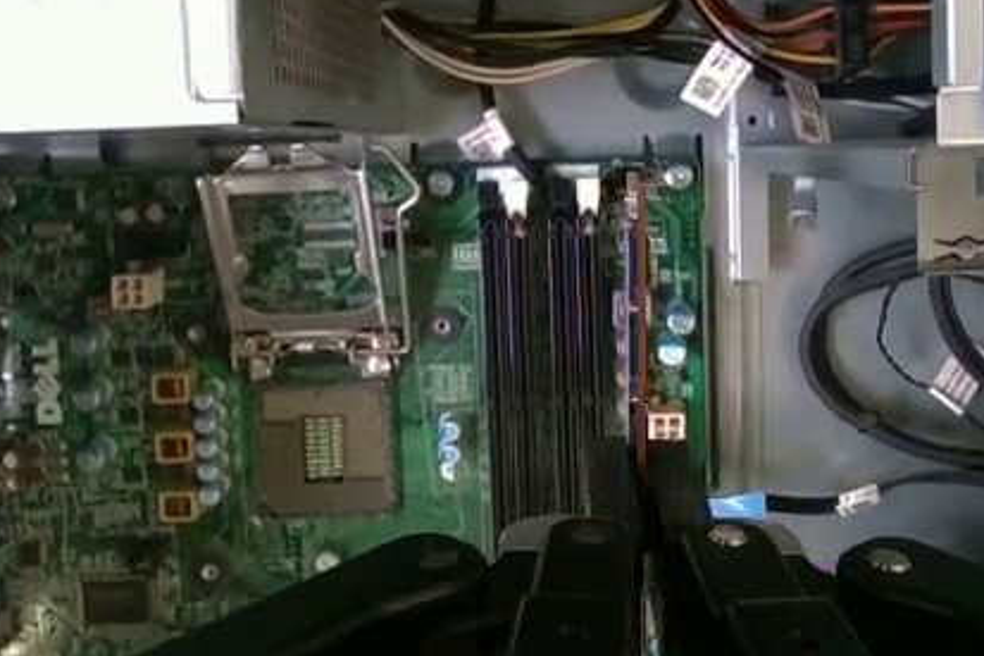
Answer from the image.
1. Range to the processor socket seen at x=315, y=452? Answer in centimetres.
Around 29.0 centimetres.
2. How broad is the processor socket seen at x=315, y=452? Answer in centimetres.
Around 4.2 centimetres.
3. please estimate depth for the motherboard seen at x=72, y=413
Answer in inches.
Around 11.3 inches.
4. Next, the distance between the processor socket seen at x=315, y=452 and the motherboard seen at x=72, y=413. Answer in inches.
Around 3.0 inches.
